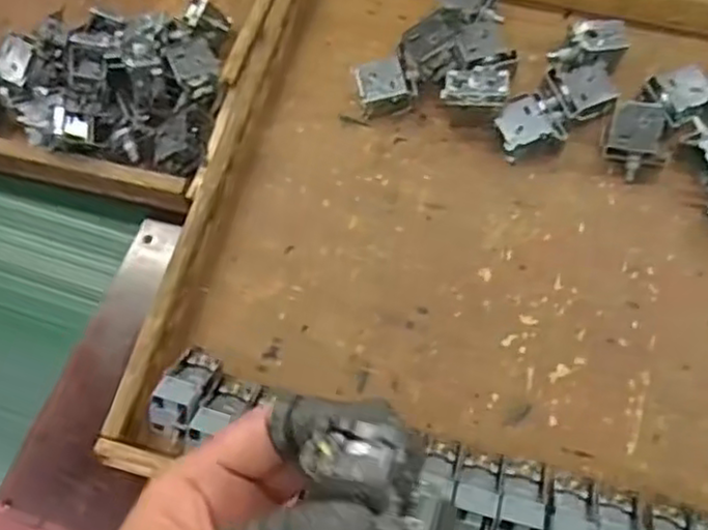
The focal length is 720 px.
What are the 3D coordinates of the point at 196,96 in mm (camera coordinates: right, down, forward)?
(-114, -122, 527)

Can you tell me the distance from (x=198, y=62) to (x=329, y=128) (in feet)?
0.35

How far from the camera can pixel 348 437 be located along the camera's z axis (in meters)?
0.25

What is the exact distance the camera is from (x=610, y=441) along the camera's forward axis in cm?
42.3

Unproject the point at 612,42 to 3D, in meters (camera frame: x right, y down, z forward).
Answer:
(0.168, -0.144, 0.465)

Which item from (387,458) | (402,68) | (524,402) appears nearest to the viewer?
(387,458)

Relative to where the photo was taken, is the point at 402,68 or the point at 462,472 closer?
the point at 462,472

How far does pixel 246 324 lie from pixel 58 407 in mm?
134

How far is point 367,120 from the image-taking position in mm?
499

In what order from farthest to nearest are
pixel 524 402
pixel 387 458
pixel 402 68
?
pixel 402 68, pixel 524 402, pixel 387 458

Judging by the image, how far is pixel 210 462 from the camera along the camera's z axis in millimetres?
263

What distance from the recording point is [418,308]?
1.491 feet

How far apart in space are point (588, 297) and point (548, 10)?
0.21 metres

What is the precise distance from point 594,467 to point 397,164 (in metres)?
0.23

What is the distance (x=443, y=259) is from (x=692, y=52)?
0.22 m

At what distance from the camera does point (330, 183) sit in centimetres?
49.0

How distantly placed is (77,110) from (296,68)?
0.16 meters

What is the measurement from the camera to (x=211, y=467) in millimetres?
262

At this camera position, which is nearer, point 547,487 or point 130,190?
point 547,487

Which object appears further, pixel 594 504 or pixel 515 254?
pixel 515 254

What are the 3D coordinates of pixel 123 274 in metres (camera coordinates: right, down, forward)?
(-0.160, 0.007, 0.510)

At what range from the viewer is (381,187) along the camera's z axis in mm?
484

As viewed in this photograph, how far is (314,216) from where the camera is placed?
0.48m
